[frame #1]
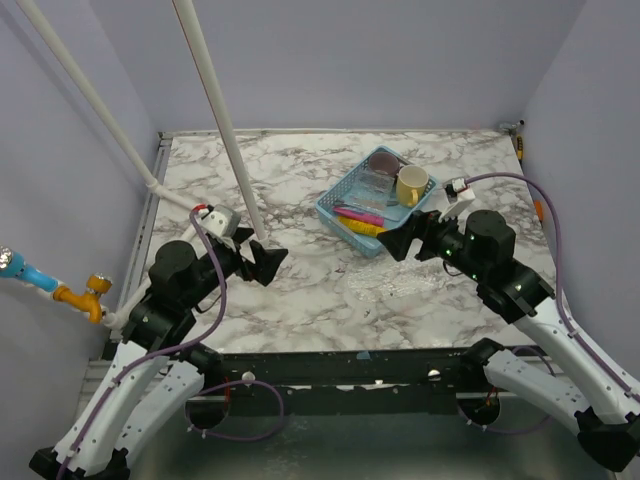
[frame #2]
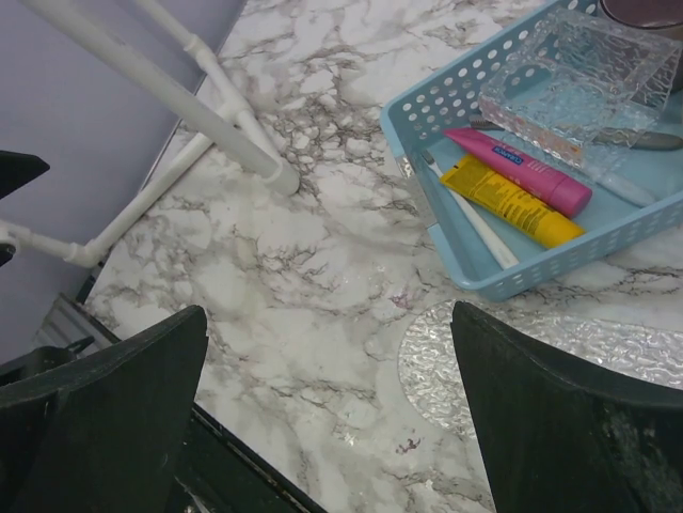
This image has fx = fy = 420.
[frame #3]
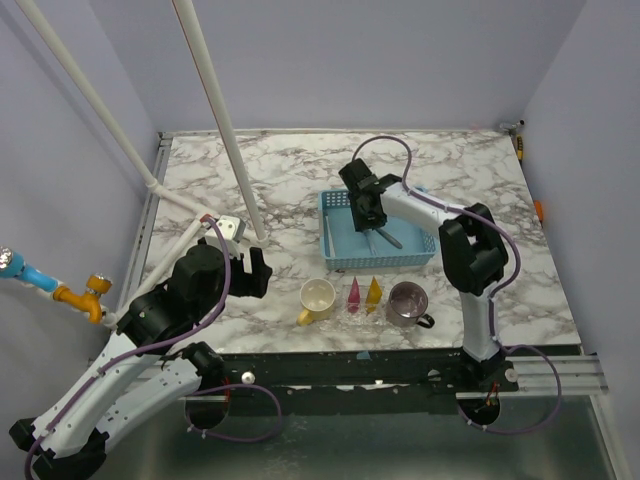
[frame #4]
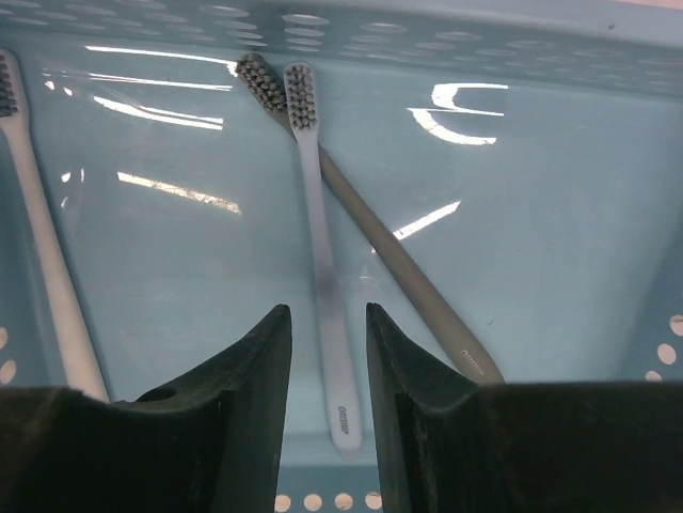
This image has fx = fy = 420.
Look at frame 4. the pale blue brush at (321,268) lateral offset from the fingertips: 3 mm to the left
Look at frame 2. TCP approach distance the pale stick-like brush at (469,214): 216 mm
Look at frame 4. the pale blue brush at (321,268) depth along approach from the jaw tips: 26 mm
